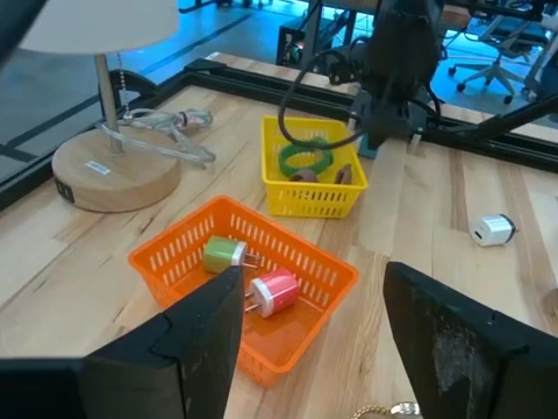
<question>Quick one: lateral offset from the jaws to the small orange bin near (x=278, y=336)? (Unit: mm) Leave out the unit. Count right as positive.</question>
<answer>-16</answer>
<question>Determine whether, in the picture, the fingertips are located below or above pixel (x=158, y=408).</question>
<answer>above</answer>
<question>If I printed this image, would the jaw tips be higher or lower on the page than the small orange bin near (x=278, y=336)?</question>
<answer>higher</answer>
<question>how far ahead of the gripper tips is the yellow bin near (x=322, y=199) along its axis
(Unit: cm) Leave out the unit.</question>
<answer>30.3</answer>
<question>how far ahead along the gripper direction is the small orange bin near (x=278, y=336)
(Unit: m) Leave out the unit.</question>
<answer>0.165</answer>
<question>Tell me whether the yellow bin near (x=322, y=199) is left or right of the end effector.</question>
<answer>right</answer>
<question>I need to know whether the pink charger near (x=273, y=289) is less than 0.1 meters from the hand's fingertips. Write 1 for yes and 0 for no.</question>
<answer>0</answer>
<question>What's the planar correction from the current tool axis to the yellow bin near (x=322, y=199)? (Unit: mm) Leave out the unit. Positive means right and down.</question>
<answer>(30, 74)</answer>
